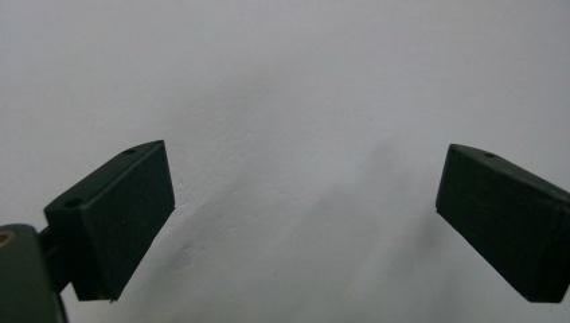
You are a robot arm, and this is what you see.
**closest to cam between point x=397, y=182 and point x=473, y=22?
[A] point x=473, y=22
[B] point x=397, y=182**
B

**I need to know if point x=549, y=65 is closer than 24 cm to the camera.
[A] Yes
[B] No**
A

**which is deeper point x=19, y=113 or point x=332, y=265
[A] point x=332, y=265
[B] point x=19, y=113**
B

